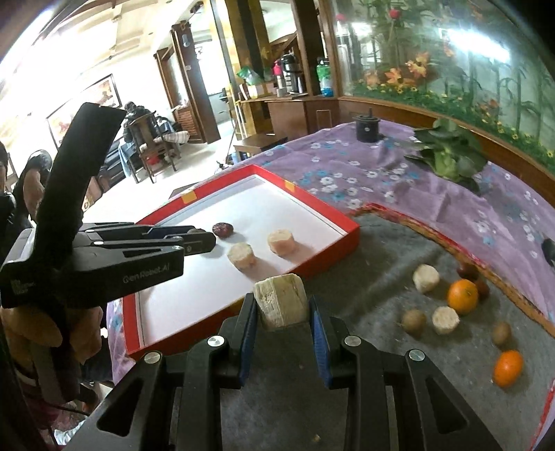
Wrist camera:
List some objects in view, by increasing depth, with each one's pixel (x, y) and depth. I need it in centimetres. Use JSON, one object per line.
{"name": "black cylindrical container", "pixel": [367, 129], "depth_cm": 43.2}
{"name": "black cylindrical container", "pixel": [291, 68], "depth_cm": 133.9}
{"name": "wooden stool", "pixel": [256, 144], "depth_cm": 141.4}
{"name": "pink bottle", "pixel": [277, 70], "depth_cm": 145.8}
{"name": "wooden chair", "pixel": [148, 146], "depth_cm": 231.7}

